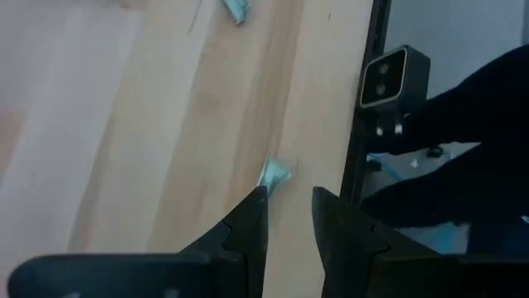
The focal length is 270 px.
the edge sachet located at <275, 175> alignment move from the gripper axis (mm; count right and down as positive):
[-4, 32]
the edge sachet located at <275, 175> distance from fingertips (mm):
98
